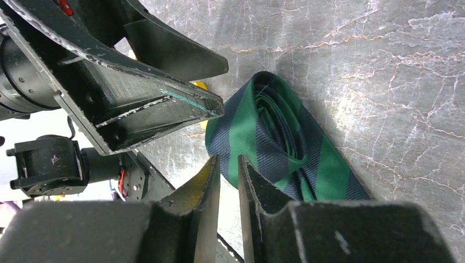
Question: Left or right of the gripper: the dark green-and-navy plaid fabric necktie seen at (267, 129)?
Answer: Right.

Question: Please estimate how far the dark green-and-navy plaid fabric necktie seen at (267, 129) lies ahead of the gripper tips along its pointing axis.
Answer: 16mm.

